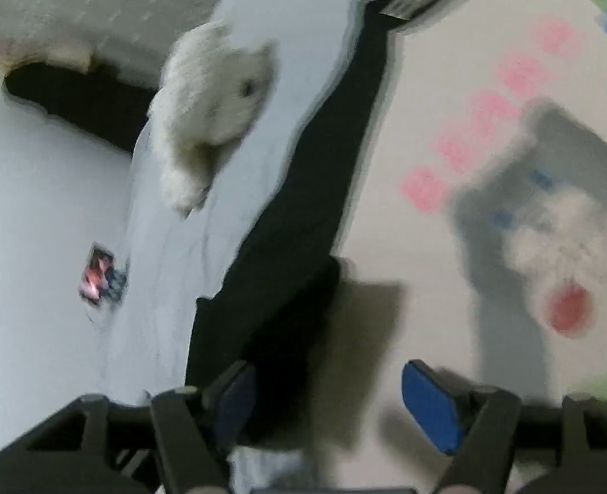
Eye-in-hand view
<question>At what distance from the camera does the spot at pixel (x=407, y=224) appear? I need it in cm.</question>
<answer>That's 19.6 centimetres.</answer>
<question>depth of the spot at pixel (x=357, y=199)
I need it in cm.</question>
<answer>The spot at pixel (x=357, y=199) sits about 23.5 centimetres away.</answer>
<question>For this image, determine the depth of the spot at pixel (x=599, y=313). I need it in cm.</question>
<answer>I'd say 10.6 centimetres.</answer>
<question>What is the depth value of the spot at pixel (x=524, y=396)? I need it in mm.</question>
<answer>Depth: 121 millimetres.</answer>
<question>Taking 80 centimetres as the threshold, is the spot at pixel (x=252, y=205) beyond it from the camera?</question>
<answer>Nope.</answer>
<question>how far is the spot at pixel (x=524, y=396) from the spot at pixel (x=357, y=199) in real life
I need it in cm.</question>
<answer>About 14.3 centimetres.</answer>
